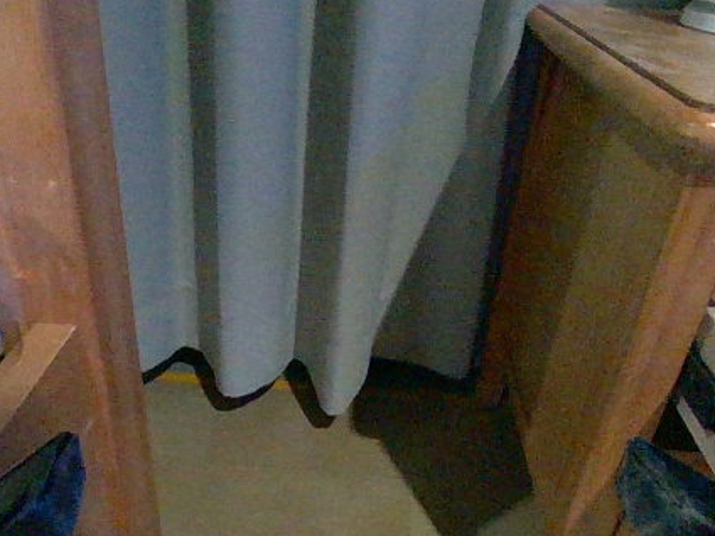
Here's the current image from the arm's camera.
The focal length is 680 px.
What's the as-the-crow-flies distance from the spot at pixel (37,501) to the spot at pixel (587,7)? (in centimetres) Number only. 72.6
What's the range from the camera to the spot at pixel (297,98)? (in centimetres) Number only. 74.1
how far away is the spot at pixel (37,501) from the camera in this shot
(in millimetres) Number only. 79
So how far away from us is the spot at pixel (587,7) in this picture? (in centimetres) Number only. 69.7
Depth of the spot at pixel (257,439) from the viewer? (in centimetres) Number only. 87.8
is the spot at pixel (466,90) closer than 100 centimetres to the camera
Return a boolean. True
